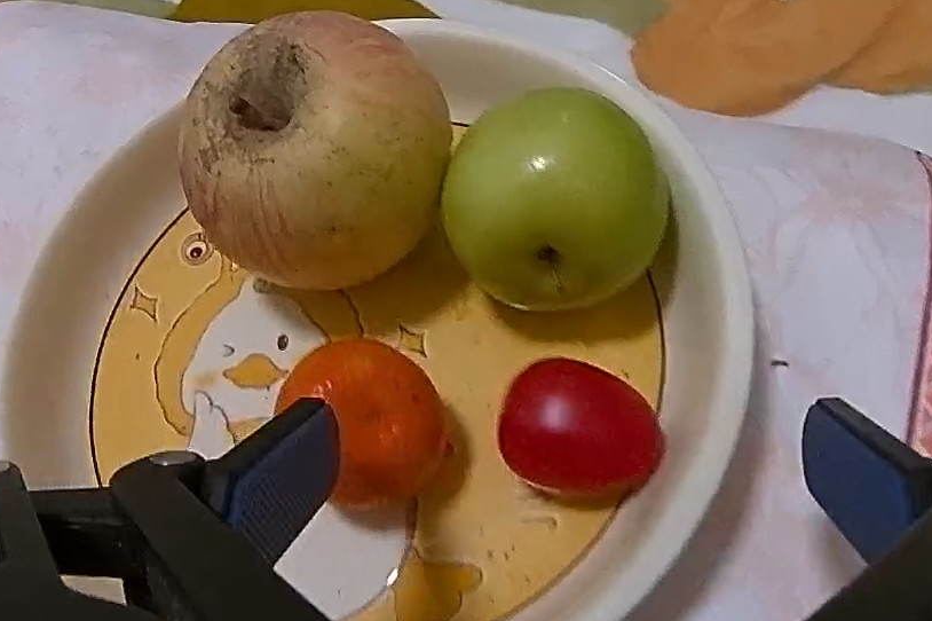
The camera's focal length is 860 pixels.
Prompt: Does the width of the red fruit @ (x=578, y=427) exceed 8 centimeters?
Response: No.

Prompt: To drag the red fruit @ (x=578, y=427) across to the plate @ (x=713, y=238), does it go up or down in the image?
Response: Up.

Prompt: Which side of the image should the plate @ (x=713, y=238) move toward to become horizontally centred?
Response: Left.

